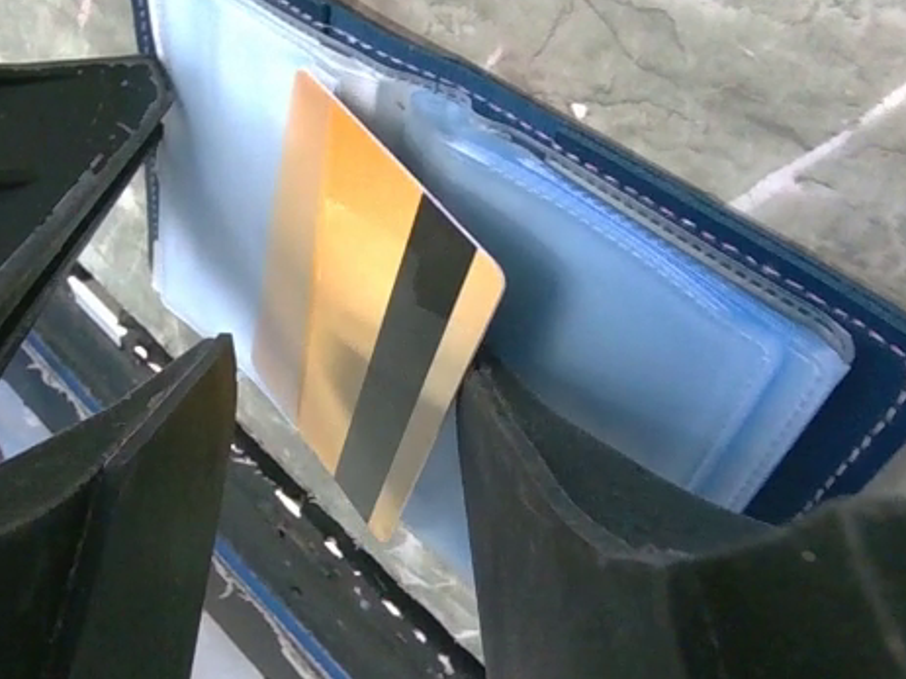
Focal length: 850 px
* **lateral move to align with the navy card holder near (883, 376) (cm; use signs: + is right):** +6.8
